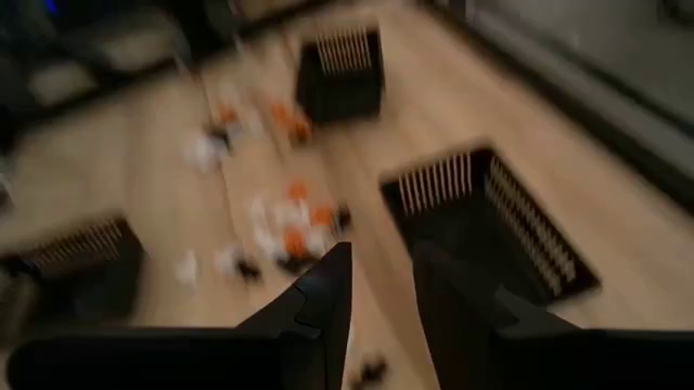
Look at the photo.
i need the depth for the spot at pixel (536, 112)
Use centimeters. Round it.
Looking through the camera, the spot at pixel (536, 112) is about 40 centimeters away.
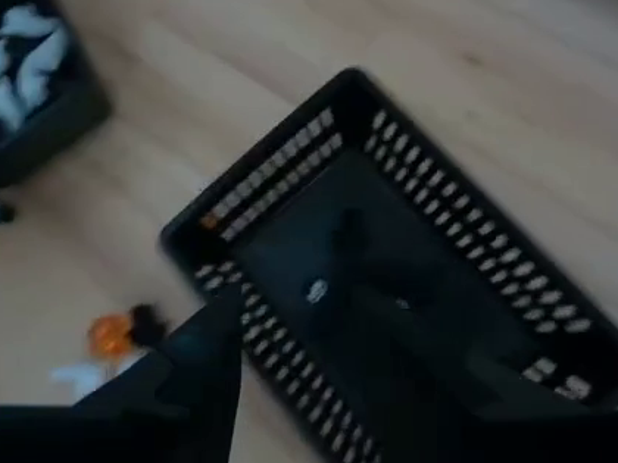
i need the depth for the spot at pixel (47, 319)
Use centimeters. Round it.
Looking through the camera, the spot at pixel (47, 319) is about 26 centimeters away.
